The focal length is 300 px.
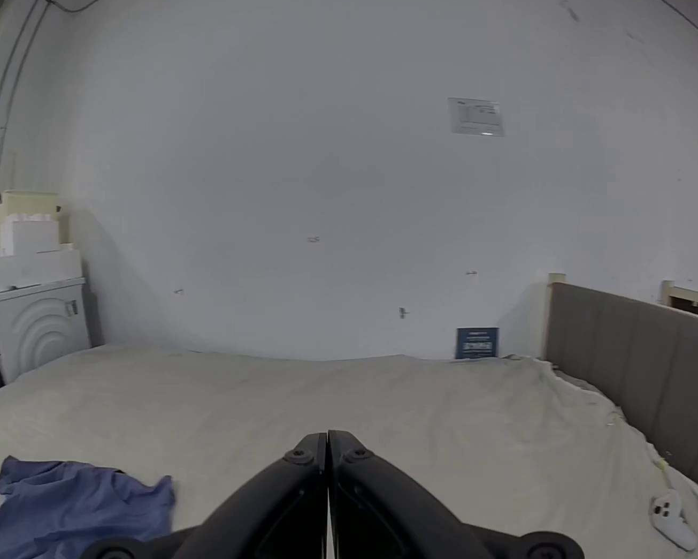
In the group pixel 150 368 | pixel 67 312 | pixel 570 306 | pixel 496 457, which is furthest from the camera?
pixel 67 312

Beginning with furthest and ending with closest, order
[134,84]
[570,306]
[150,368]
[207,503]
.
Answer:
[134,84] → [150,368] → [570,306] → [207,503]

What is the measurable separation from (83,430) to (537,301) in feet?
5.222

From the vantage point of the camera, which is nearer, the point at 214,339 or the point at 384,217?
the point at 384,217

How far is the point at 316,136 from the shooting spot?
1.137 meters

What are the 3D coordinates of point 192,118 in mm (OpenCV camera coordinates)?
(-716, -767, 1176)

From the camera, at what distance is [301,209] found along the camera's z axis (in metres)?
1.169

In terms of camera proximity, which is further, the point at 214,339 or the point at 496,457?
the point at 214,339

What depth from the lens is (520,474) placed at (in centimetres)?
43.2

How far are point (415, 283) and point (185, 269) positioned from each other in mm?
996

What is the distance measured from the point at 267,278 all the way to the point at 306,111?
712 mm

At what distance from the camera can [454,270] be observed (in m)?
1.133

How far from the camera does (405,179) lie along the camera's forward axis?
3.681 ft

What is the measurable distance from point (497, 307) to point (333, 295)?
0.661 m

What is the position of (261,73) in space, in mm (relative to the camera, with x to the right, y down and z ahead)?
(-373, -927, 1129)

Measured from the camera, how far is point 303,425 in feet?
2.151

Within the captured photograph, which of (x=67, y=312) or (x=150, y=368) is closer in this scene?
(x=150, y=368)

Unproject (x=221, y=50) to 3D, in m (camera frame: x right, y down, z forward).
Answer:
(-0.597, -1.133, 1.132)

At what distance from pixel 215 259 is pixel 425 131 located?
3.318 feet

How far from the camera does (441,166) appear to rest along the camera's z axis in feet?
3.623

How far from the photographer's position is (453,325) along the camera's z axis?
114.8 cm

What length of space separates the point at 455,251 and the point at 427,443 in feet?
2.482

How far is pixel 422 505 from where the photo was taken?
58 mm
